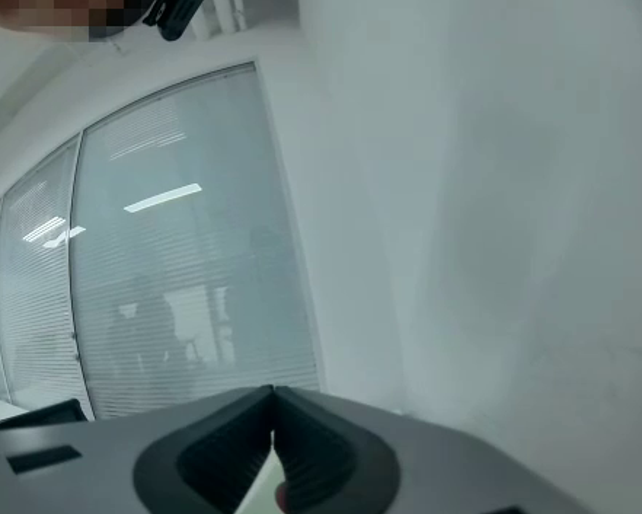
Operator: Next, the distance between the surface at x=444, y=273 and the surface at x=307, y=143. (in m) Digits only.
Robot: 0.640
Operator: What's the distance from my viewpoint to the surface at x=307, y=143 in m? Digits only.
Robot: 0.785
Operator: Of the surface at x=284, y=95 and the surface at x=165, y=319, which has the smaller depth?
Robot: surface at x=165, y=319
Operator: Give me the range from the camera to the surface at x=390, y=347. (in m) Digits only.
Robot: 0.684
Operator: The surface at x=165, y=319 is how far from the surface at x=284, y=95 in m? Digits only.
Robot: 1.017
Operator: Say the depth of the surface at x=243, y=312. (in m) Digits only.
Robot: 0.666
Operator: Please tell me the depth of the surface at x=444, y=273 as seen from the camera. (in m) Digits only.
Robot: 0.451
